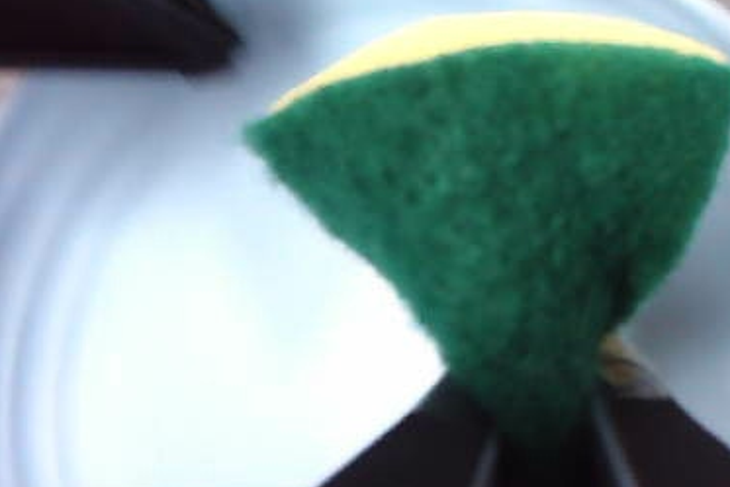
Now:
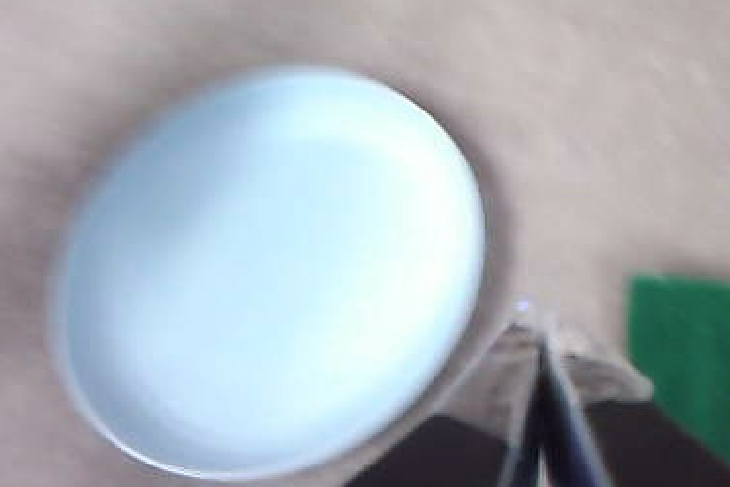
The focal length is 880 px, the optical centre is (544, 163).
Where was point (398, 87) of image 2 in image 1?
hidden
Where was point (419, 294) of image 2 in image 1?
hidden
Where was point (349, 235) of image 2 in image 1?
hidden
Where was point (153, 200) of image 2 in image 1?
hidden
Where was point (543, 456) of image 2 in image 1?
on the gripper
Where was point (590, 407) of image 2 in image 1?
on the gripper
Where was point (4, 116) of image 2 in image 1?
hidden
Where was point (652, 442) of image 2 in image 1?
on the gripper
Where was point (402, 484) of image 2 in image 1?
on the gripper
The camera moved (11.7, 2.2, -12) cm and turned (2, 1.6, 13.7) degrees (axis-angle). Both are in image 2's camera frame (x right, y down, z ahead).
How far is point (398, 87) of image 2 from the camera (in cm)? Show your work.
Same point in image 1: hidden, so can't triangulate
Depth by eye ≈ 47.6 cm
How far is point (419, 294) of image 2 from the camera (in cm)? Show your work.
Same point in image 1: hidden, so can't triangulate
Depth by eye ≈ 40.6 cm
